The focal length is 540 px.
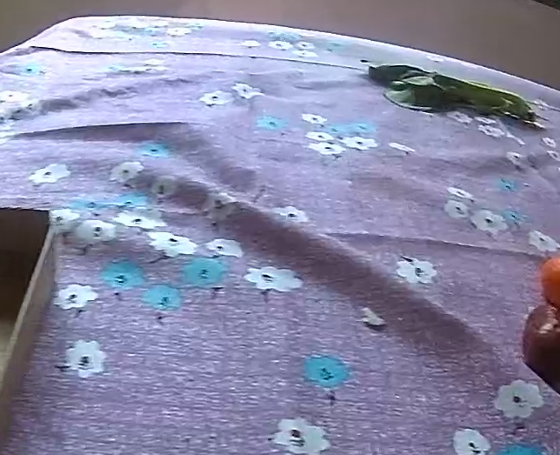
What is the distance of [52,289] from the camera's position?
0.24 metres

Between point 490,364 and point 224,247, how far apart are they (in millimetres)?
150

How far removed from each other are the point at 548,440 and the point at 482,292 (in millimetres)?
101

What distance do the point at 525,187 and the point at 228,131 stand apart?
0.24 m

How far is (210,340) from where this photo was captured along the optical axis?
23.3cm

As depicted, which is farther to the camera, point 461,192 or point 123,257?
point 461,192

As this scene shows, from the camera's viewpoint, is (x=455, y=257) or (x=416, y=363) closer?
(x=416, y=363)

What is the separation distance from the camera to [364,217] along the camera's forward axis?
12.94 inches

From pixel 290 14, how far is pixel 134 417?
122.9 centimetres

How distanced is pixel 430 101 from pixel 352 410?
39.3 cm

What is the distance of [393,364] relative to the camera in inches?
9.23

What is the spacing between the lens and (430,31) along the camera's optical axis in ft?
4.12

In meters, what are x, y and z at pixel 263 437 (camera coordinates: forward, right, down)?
(0.193, -0.005, 0.080)

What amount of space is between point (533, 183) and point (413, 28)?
38.09 inches

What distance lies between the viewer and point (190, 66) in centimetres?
53.3

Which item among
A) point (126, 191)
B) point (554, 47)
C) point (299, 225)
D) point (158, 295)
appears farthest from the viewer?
point (554, 47)

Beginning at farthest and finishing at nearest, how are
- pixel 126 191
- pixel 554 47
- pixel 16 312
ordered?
pixel 554 47, pixel 126 191, pixel 16 312

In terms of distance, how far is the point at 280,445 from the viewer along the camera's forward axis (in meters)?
0.19

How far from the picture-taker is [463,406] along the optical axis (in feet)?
0.72

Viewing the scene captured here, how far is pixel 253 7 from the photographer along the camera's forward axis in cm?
125.1

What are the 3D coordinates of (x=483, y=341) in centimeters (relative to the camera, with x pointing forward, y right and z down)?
(23.5, 9.7, 4.9)

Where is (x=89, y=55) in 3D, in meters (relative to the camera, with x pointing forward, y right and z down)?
(0.553, -0.204, -0.201)

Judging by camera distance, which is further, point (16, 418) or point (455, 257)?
point (455, 257)
